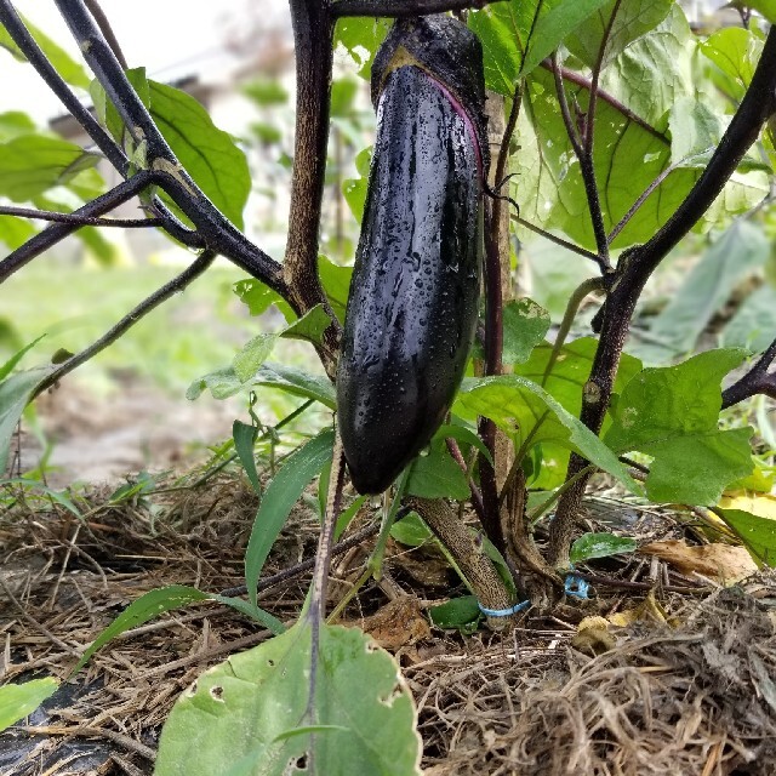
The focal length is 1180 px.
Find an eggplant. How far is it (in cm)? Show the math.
Position in the image: (414, 249)
Endpoints: (384, 489), (443, 16)
Size in the image = sqrt((443 - 384)^2 + (489 - 16)^2) = 477 px
True size ≈ 18.8 cm
Depth = focal length * true size / size in the image = 1180 * 18.8 / 477 = 46.5 cm
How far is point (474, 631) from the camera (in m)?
0.541
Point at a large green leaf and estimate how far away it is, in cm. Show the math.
Position in the image: (611, 166)
Endpoints: (519, 144), (745, 210)
Size in the image = sqrt((745 - 519)^2 + (210 - 144)^2) = 235 px
True size ≈ 12.4 cm
Depth = focal length * true size / size in the image = 1180 * 12.4 / 235 = 62.3 cm
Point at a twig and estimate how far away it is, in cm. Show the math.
Position in the image: (586, 173)
Endpoints: (554, 55), (610, 270)
Size in the image = sqrt((610 - 554)^2 + (270 - 55)^2) = 222 px
True size ≈ 9.9 cm
Depth = focal length * true size / size in the image = 1180 * 9.9 / 222 = 52.6 cm
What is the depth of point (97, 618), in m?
0.601
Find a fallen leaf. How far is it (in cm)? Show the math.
Position in the image: (705, 559)
Endpoints: (639, 548), (757, 569)
Size in the image = sqrt((757 - 639)^2 + (569 - 548)^2) = 120 px
True size ≈ 6.0 cm
Depth = focal length * true size / size in the image = 1180 * 6.0 / 120 = 59.0 cm
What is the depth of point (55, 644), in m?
0.577
